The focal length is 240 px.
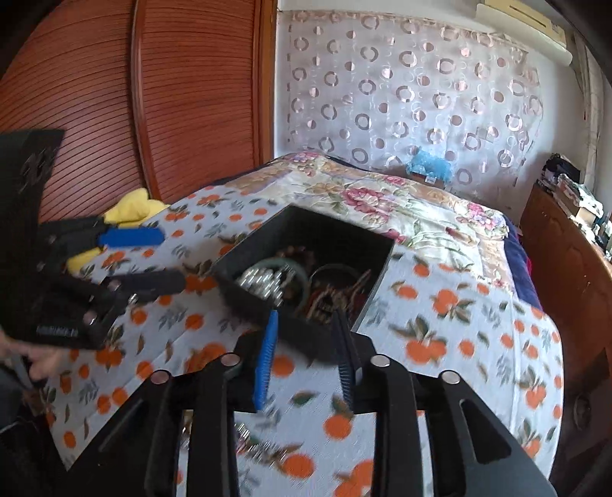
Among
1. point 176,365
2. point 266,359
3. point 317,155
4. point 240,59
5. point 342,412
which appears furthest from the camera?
point 317,155

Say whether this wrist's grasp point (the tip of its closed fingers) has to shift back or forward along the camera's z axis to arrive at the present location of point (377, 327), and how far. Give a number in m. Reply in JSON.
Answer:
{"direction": "forward", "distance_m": 0.083}

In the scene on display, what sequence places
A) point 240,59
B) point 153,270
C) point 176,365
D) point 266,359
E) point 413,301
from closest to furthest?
point 266,359, point 176,365, point 413,301, point 153,270, point 240,59

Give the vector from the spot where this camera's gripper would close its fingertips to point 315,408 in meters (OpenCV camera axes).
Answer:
(0.007, 0.080, 0.027)

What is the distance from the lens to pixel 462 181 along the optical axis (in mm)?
1569

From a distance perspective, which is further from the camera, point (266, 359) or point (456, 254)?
point (456, 254)

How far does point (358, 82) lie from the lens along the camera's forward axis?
1523mm

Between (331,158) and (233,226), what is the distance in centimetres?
125.4

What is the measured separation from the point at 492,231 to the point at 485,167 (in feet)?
2.989

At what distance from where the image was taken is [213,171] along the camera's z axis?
3.478 ft

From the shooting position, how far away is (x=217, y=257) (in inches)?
11.21

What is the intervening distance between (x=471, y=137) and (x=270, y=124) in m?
1.821

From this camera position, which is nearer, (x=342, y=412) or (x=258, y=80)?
(x=342, y=412)

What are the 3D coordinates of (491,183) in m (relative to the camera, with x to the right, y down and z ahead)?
(1.536, -0.614, 1.417)

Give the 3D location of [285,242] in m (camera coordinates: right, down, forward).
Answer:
(-0.023, -0.019, 0.280)

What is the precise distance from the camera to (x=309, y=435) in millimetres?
139

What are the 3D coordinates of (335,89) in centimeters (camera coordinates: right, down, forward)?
(26.5, -145.2, 164.5)

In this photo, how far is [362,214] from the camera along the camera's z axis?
0.940 m

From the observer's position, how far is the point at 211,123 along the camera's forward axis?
917 mm

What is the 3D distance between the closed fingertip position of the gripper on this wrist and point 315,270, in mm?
128

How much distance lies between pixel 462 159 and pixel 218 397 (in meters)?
2.118

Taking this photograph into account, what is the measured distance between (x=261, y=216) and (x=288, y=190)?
2.477 ft

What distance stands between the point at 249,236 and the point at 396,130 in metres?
1.941

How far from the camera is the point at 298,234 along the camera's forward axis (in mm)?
280

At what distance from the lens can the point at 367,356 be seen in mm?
82

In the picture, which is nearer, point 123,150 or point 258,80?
point 123,150

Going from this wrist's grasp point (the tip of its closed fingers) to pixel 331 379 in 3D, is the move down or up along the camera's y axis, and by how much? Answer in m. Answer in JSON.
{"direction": "down", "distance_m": 0.063}
